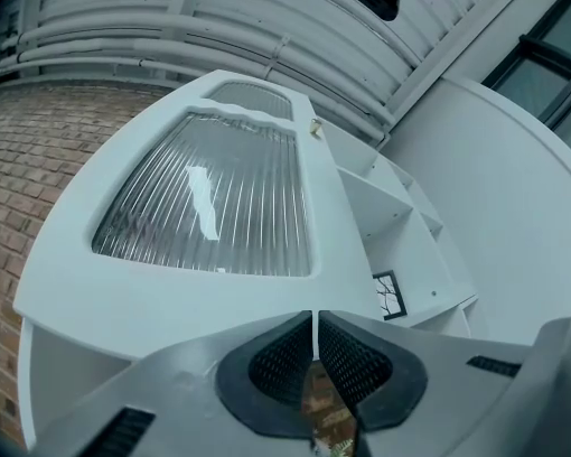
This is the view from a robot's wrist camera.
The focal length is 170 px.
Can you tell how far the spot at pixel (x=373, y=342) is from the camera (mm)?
59 mm
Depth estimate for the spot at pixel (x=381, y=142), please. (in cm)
116.3 cm
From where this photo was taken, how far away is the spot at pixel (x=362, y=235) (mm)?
568 mm
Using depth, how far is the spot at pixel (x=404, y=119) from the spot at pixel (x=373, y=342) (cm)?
177.3 cm
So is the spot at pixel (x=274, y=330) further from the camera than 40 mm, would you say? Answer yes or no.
yes
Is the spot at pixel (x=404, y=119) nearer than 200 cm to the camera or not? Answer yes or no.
yes
